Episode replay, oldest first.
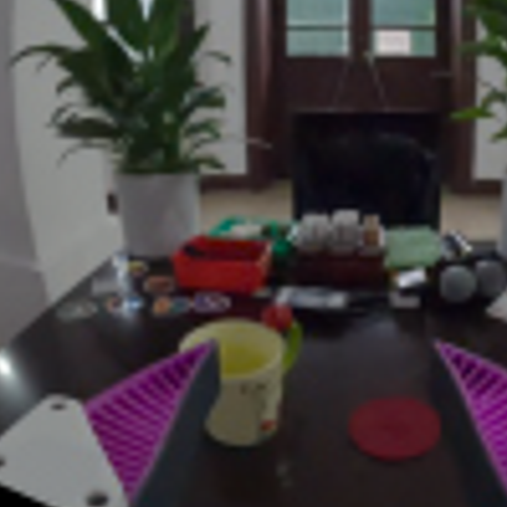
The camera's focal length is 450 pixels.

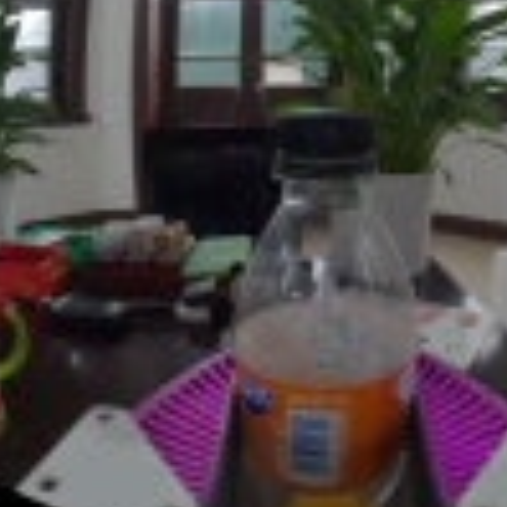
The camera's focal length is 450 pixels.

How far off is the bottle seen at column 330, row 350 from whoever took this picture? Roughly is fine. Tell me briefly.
Around 0.10 m.
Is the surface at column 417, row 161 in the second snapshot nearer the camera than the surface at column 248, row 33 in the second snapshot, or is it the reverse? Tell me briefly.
the surface at column 417, row 161 in the second snapshot
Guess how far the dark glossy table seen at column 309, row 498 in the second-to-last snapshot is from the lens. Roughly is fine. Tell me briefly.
The depth is 0.33 m.
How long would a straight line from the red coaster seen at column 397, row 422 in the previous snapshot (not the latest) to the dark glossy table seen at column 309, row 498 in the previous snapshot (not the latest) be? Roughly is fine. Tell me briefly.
It comes to 0.12 m.
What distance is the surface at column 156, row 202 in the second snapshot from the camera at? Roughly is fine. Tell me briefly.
Roughly 1.16 m.
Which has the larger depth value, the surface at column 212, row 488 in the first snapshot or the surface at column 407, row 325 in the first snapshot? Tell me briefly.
That would be the surface at column 407, row 325 in the first snapshot.
